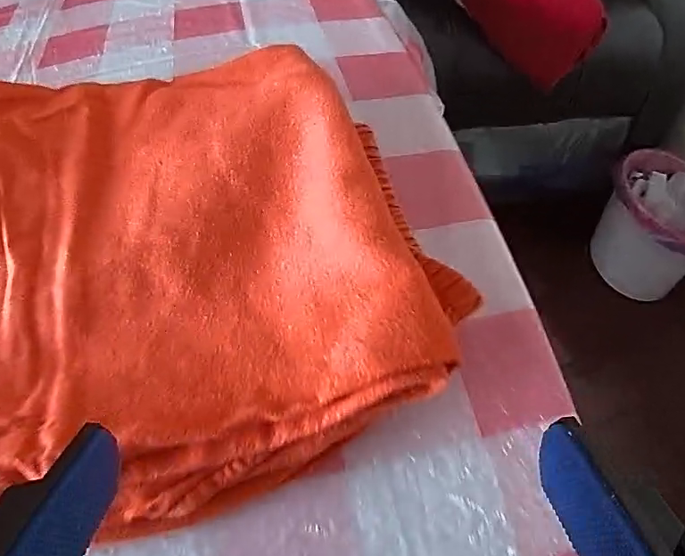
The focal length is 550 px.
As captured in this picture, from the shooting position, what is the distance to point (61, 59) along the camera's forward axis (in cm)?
33.1

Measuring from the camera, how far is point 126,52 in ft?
1.100

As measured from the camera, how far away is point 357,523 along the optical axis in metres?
0.179

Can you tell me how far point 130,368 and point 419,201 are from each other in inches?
6.16

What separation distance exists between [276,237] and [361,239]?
34 mm

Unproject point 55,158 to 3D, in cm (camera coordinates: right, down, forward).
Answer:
(-13.2, -5.6, 22.4)

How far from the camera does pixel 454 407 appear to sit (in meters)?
0.206

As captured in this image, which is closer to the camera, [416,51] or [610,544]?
[610,544]

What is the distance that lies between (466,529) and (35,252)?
0.654 feet

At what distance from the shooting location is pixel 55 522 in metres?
0.076

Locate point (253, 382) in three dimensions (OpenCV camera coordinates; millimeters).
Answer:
(-29, 35, 178)

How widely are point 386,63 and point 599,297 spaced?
29.37 inches

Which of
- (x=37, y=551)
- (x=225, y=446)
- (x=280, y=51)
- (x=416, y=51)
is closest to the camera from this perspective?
(x=37, y=551)

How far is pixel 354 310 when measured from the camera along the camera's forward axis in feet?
0.610

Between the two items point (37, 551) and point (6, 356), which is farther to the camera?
point (6, 356)

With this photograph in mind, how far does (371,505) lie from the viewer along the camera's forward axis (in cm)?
18.3

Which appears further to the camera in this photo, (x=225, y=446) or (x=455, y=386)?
(x=455, y=386)

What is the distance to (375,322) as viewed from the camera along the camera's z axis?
0.597 ft

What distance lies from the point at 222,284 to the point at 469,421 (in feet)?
0.353

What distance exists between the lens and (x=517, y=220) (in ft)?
3.311

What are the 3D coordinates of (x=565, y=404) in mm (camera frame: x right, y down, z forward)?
(92, 52, 210)

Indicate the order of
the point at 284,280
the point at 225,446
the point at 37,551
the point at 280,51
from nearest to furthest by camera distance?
the point at 37,551 → the point at 225,446 → the point at 284,280 → the point at 280,51

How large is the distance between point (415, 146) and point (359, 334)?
143 mm
